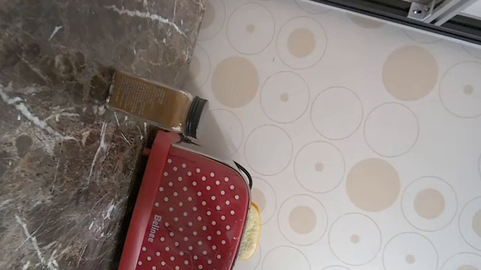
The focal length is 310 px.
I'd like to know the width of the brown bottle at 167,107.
Probably around 4.0 cm.
